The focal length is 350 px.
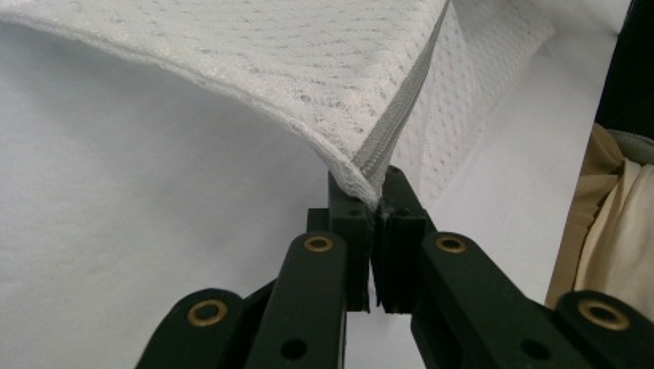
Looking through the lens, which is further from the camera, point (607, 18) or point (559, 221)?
point (607, 18)

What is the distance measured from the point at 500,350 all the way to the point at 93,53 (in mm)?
137

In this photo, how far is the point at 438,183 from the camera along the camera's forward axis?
0.562 feet

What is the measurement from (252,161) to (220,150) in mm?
13

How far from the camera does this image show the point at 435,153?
0.175 metres

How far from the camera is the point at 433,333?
0.228 feet

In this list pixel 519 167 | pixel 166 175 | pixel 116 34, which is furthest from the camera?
pixel 519 167

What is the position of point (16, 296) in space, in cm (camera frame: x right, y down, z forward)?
(-8.7, 3.1, 9.5)

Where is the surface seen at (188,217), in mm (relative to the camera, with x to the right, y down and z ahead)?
(-48, 11, 120)

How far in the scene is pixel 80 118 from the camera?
0.371 ft

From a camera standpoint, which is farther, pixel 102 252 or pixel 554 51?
pixel 554 51

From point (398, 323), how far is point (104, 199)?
117 millimetres

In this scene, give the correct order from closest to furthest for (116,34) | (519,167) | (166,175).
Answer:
(116,34), (166,175), (519,167)

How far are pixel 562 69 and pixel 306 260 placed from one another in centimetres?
29.1

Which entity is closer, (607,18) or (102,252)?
(102,252)

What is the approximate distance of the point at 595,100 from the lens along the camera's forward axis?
272mm

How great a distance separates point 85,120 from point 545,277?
0.226 meters

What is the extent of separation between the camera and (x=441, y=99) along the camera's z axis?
0.621 ft

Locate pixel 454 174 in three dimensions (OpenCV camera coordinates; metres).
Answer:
(0.067, -0.005, 0.180)

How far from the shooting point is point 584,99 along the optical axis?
265 millimetres

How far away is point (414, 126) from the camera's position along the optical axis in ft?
0.567

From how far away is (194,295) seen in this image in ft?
0.202

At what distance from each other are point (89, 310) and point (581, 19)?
405 millimetres
